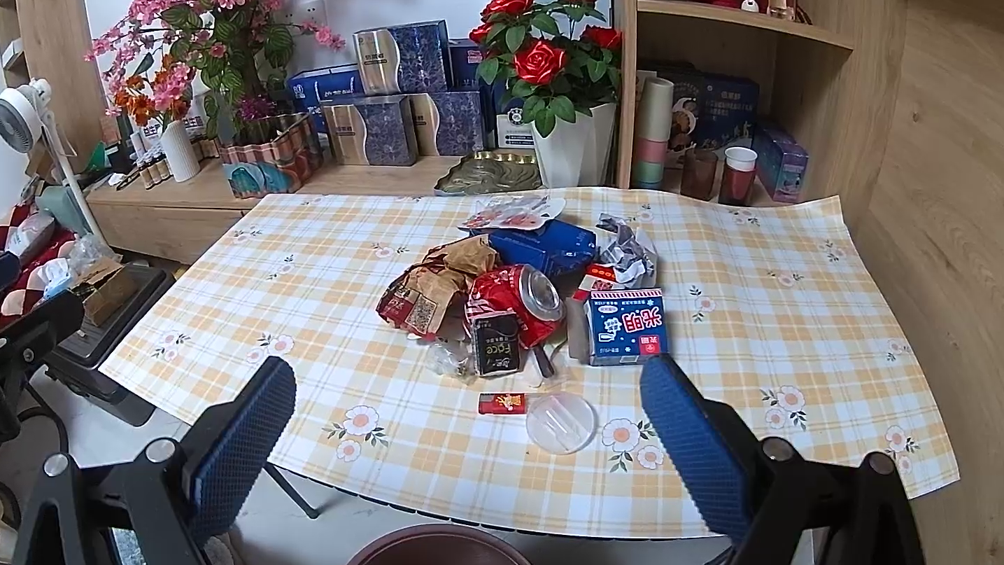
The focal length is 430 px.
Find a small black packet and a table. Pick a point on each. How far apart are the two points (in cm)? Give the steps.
Small black packet: pixel (497, 349), depth ≈ 44.9 cm
Table: pixel (783, 283), depth ≈ 51.3 cm
Offset across the image ≈ 44.0 cm
Depth offset = 51.3 - 44.9 = 6.4 cm
Distance = √(offset across the image² + depth offset²) = √(44.0² + 6.4²) = 44.5 cm
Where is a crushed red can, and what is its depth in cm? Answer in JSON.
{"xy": [525, 300], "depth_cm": 42.6}
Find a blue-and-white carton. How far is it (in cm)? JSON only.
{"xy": [626, 328], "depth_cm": 43.6}
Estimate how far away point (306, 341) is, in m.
0.524
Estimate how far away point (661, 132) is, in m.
0.698
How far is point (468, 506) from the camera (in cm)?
33.4
